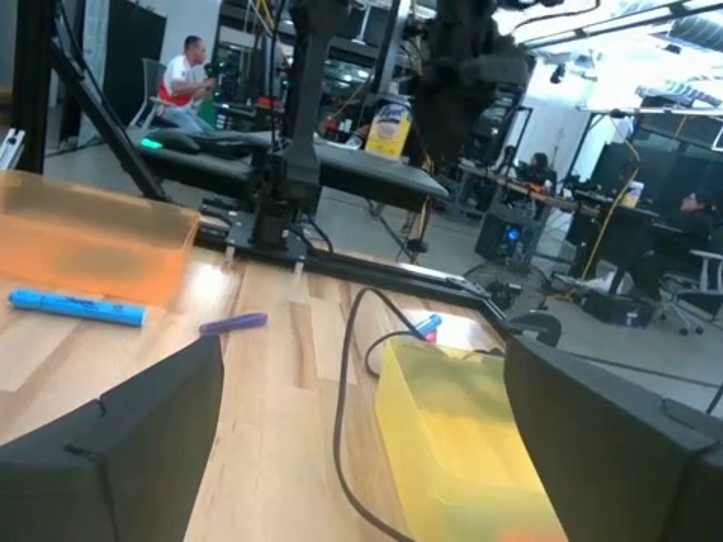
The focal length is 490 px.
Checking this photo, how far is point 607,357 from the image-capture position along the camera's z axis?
11.639 feet

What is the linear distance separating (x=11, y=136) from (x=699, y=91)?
5.820 metres

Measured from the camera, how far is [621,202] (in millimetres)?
4555

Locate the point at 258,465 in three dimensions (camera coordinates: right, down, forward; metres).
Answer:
(-0.074, 0.139, 0.340)

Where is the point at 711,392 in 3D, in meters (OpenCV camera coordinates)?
(2.355, 0.821, 3.468)

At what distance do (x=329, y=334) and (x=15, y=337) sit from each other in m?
0.316

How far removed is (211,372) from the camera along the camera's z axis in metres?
0.091

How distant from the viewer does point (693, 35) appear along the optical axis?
454.1 cm

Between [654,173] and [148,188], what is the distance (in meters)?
5.053

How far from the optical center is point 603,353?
11.887ft

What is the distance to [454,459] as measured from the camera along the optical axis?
1.366 feet

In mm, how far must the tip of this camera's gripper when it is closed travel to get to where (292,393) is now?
349

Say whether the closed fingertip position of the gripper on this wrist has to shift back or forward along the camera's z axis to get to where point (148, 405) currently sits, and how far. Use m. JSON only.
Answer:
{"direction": "back", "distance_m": 0.042}

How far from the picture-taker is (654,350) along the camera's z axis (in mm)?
4007

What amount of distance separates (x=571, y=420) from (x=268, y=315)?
1.685 ft

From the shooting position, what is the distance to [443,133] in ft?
1.709

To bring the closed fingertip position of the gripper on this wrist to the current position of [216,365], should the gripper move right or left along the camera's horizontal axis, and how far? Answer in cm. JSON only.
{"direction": "left", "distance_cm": 3.0}

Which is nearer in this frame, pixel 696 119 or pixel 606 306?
pixel 606 306

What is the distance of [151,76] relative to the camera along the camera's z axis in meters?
4.776

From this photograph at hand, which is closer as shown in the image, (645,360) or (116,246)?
(116,246)

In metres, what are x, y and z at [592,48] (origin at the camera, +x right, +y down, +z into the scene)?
(2.284, -2.209, 5.031)

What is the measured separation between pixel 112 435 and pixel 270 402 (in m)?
0.370

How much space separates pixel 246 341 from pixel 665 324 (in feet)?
17.536

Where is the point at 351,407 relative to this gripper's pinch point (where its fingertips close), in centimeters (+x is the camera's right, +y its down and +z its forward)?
(-1.1, 10.6, 33.9)

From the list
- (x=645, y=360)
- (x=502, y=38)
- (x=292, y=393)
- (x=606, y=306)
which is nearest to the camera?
(x=292, y=393)

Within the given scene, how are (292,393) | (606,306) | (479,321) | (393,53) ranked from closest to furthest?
(292,393)
(479,321)
(393,53)
(606,306)

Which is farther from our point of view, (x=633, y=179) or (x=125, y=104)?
(x=125, y=104)
